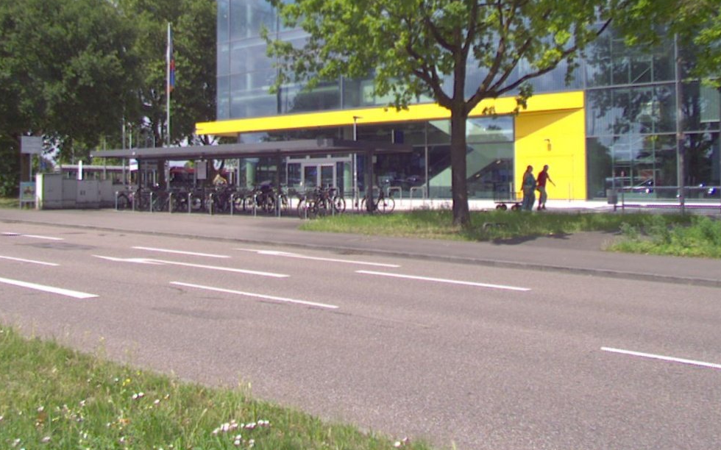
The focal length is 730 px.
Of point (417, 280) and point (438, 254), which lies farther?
point (438, 254)

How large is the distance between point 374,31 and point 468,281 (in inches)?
332

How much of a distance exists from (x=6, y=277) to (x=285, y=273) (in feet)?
14.2

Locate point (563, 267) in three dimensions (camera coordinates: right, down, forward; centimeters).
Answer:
(380, 75, 1437)

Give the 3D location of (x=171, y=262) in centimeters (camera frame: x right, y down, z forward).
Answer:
(-358, 68, 1373)

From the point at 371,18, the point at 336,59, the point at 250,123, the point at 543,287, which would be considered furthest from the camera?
the point at 250,123

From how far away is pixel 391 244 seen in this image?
18433mm

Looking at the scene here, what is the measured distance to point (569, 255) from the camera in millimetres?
16240

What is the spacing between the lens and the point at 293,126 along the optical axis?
45096 mm

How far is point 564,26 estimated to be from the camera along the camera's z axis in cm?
1717

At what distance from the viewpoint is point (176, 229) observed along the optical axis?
23223mm

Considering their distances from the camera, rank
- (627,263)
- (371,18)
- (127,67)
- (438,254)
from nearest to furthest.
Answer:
(627,263)
(438,254)
(371,18)
(127,67)

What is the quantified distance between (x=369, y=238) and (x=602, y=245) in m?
5.80

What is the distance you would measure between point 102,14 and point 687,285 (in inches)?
1120

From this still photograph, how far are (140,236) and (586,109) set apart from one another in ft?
73.8

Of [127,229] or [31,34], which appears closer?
[127,229]

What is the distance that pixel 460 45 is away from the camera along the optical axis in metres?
21.0

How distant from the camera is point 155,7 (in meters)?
61.2

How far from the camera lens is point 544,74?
21.7m

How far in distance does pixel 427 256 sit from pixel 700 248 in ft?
19.5

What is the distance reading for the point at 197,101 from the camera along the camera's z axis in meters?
63.9

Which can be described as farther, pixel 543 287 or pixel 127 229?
pixel 127 229

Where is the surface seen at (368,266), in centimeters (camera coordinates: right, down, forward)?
(14, 76, 1426)
